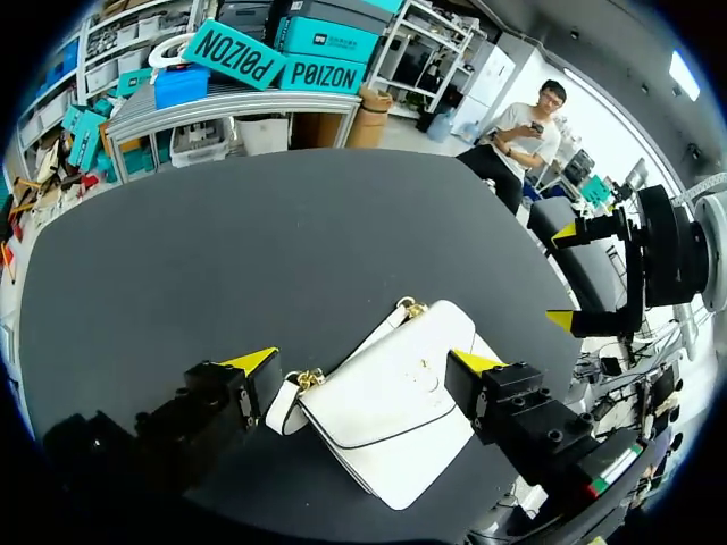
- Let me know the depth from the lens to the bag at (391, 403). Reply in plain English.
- 17.3 centimetres from the camera.
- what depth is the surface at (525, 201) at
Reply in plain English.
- It's about 303.2 centimetres away.
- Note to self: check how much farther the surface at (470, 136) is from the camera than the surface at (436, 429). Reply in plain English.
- The surface at (470, 136) is farther by 341.5 centimetres.
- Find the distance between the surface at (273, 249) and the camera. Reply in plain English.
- Roughly 28.5 centimetres from the viewpoint.
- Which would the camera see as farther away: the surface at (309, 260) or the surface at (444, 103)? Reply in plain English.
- The more distant is the surface at (444, 103).
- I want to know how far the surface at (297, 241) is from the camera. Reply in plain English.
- Its depth is about 30.3 centimetres.
